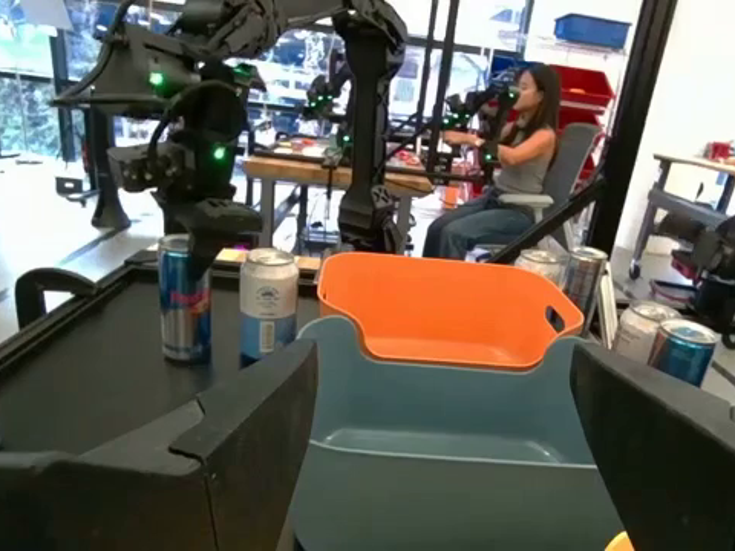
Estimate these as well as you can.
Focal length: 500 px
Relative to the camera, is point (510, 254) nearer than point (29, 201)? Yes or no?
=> yes
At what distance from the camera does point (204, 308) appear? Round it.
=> 58 centimetres
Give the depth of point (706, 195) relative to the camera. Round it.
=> 364 centimetres
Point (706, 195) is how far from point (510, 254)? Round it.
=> 378 centimetres
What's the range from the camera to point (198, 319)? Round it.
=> 58 centimetres
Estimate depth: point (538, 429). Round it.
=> 47 centimetres
